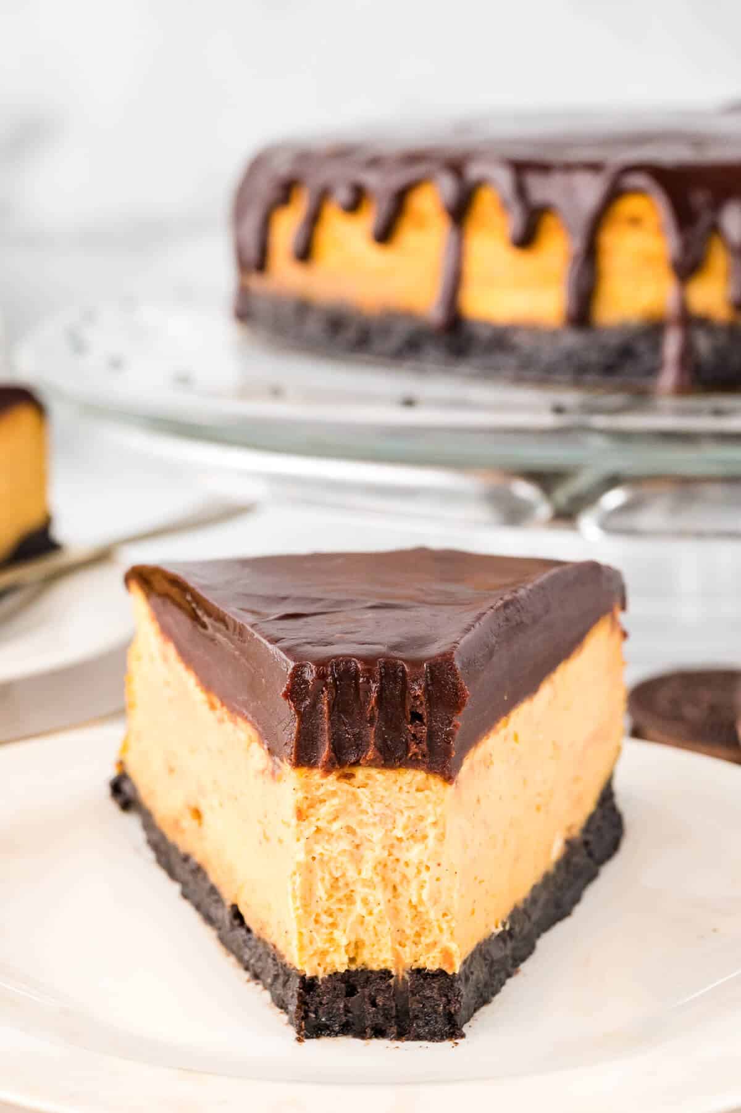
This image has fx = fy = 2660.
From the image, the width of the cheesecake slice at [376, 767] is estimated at 8.0 cm.
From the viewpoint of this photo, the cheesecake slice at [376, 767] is 39.7 cm away.
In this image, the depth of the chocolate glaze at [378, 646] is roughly 40.0 cm.
